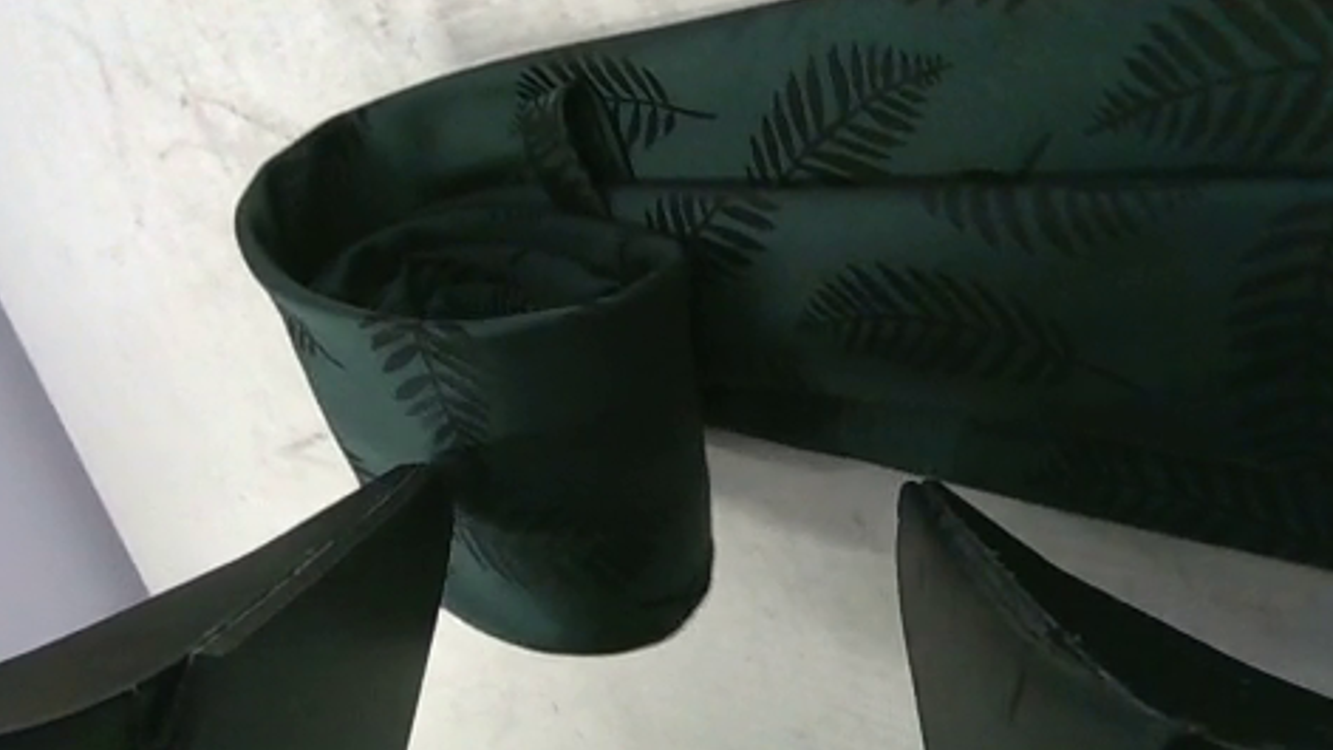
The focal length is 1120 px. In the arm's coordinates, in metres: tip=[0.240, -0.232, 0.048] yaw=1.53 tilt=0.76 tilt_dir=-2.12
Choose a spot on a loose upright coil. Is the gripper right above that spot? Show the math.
Loose upright coil: pixel (527, 403)
Spot straight below the gripper: (788, 416)
Gap right in the image ≈ -0.012 m
Gap up in the image ≈ 0.017 m
Image right, in the arm's axes = (cos(yaw), sin(yaw)) = (cos(1.53), sin(1.53)) = (0.041, 0.999)
Image up, in the arm's axes = (-sin(yaw), cos(yaw)) = (-0.999, 0.041)
Move = gap right * image right + gap up * image up = -0.012 * (0.041, 0.999) + 0.017 * (-0.999, 0.041) = (-0.017, -0.011) m
New position = tip + move = (0.240, -0.232) + (-0.017, -0.011) = (0.223, -0.243) m
Distance to move = sqrt((-0.017)^2 + (-0.011)^2) = 0.02025 m
Lined up (within 0.02 m)? 0.02025 >= 0.02, so no
